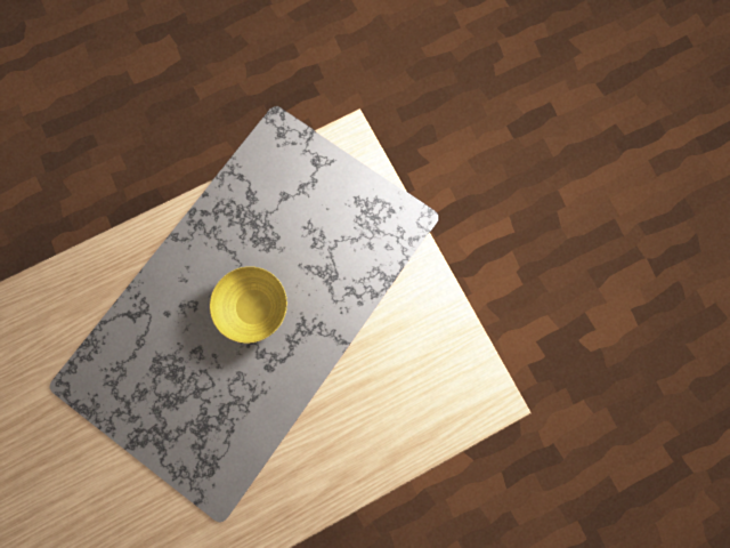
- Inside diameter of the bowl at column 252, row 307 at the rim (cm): 11.7
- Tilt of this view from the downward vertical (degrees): 11
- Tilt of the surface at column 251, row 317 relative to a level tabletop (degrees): 1
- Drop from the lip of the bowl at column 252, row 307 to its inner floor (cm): 3.6
